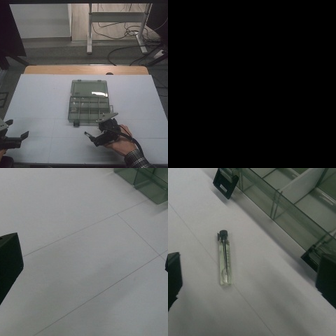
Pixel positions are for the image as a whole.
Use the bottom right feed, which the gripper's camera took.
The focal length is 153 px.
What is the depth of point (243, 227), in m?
0.155
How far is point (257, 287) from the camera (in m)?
0.134
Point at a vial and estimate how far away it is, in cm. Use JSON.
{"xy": [225, 258], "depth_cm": 13.9}
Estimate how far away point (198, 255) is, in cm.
14.9
